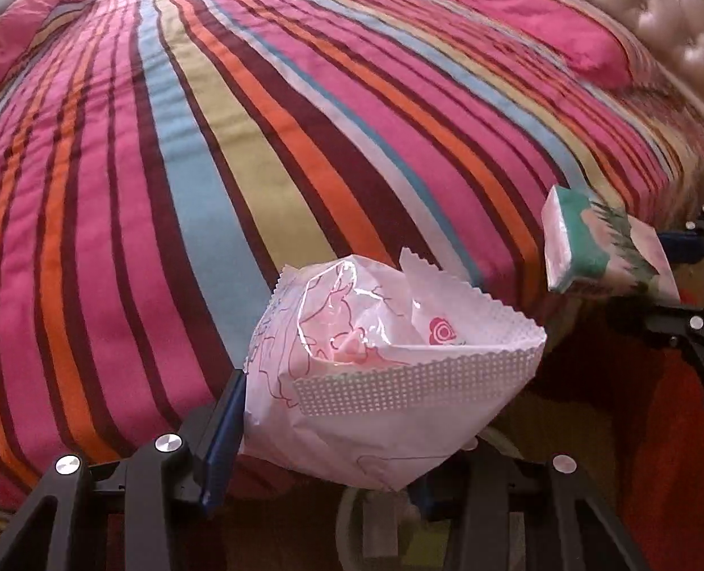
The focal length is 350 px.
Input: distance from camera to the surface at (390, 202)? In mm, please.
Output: Estimated at 190 mm.
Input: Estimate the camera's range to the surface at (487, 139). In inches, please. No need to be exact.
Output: It's about 9 in away.
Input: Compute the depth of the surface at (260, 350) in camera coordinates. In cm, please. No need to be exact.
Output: The depth is 10 cm.
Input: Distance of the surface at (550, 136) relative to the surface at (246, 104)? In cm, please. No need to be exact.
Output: My estimate is 26 cm.
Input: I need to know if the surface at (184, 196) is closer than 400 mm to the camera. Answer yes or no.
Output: Yes.
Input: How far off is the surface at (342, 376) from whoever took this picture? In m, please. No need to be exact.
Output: Roughly 0.07 m.
